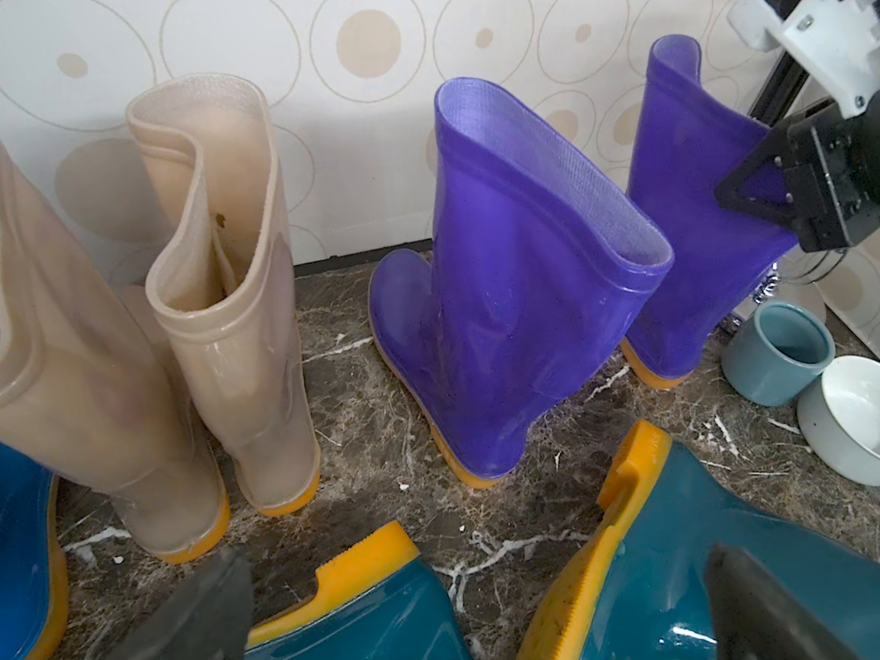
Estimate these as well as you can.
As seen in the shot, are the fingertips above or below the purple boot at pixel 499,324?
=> below
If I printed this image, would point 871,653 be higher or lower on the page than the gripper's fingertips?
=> lower
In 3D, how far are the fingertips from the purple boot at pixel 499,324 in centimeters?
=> roughly 21.5 centimeters
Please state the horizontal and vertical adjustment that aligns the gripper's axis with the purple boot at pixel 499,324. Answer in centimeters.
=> right 1.4 centimeters, down 7.0 centimeters
